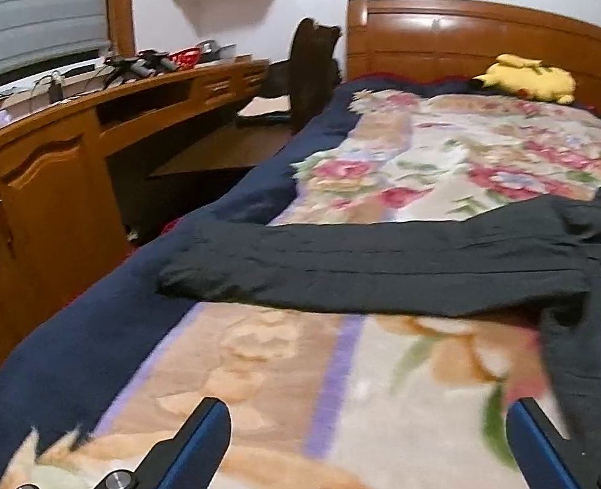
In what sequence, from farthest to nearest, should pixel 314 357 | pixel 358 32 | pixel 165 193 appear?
pixel 358 32 → pixel 165 193 → pixel 314 357

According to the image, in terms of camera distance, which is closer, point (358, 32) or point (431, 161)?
point (431, 161)

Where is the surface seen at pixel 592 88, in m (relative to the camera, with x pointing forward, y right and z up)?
(1.302, 1.322, 0.828)

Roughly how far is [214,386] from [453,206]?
0.375m

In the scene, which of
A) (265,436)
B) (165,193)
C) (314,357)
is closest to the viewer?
(265,436)

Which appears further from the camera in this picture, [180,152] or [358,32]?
[358,32]

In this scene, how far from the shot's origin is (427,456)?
0.177 metres

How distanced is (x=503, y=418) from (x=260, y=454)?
15.1 cm

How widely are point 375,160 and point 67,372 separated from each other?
632 mm

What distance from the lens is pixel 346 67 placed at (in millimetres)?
1679

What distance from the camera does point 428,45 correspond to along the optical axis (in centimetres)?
152.0

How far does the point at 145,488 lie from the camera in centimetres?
6.4

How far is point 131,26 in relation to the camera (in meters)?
1.355

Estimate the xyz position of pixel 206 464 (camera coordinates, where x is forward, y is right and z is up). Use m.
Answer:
(0.084, -0.027, -0.055)

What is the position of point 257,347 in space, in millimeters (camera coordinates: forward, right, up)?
(283, -34, -77)

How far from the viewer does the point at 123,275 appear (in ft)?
1.285

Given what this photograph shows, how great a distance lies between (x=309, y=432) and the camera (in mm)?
206

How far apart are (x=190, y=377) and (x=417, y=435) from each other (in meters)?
0.166

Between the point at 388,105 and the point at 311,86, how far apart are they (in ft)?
0.979

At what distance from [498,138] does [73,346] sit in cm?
98.0

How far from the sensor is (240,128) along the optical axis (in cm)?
144.7

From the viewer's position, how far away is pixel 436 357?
248 millimetres

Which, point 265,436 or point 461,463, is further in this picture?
point 265,436
